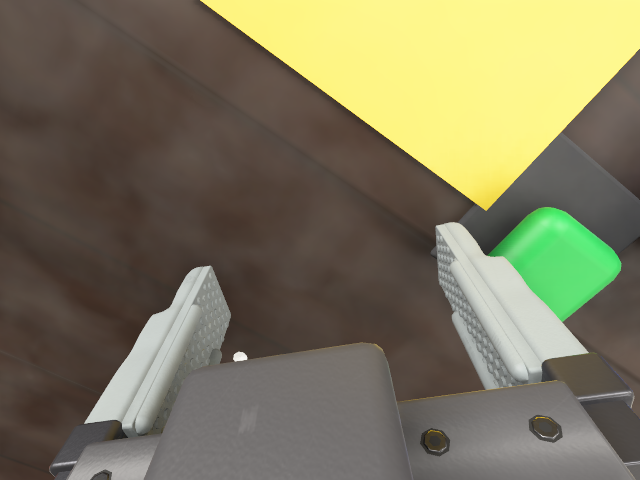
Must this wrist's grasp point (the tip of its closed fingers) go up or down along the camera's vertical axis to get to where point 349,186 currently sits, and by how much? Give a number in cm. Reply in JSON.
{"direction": "up", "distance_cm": 3.7}

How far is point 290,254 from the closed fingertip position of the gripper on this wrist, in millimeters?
21

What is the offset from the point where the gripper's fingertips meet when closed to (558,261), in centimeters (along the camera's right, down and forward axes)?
(8.8, -0.6, -1.9)

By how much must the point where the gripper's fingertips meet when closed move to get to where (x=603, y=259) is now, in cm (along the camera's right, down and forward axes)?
(10.5, -0.7, -1.9)

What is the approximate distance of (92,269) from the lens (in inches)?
6.80

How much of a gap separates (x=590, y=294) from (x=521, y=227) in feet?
0.129

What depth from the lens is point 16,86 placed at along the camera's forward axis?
13.8 centimetres

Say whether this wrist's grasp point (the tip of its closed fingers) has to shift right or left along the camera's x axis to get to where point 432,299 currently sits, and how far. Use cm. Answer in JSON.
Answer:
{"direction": "right", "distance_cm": 5.2}

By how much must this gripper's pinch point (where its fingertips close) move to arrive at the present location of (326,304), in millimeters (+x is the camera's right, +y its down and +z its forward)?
(0, 18, 22)

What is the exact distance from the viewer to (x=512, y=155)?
5.70 inches

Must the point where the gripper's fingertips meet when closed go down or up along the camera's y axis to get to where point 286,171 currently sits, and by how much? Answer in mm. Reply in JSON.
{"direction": "up", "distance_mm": 43}

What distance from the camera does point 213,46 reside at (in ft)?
0.431

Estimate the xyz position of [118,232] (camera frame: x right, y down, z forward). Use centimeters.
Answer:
(-9.1, -0.3, 16.4)

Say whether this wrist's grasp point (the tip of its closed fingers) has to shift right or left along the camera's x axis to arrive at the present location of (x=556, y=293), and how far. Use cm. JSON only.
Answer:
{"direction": "right", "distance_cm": 9.1}

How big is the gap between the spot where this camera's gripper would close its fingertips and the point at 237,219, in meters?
0.046

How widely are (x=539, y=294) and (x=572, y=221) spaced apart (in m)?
0.031

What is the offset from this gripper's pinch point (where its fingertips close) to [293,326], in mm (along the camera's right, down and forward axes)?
(-16, 30, 28)

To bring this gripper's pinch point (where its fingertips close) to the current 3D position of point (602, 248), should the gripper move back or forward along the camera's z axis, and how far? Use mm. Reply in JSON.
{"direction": "back", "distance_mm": 19}

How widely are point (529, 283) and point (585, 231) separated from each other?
28mm

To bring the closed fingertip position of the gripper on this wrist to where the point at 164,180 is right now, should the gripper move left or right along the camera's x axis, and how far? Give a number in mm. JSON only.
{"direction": "left", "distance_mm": 68}
